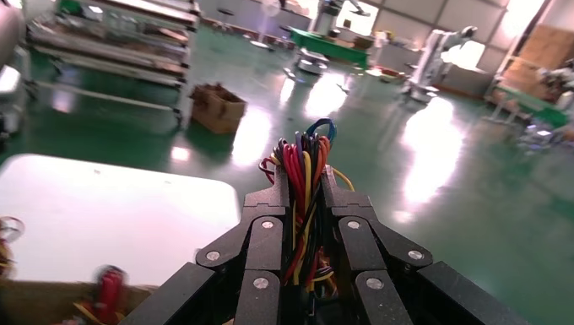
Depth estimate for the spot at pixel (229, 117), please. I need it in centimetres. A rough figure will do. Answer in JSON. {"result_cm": 293}
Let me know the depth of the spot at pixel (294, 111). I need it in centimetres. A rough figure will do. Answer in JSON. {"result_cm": 421}
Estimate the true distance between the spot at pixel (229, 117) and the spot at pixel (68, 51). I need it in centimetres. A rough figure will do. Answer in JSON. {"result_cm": 127}
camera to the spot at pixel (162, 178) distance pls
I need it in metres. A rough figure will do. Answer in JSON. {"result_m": 1.02}
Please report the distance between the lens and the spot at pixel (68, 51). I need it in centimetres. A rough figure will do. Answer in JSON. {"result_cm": 270}
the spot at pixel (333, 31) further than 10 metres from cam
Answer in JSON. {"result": false}
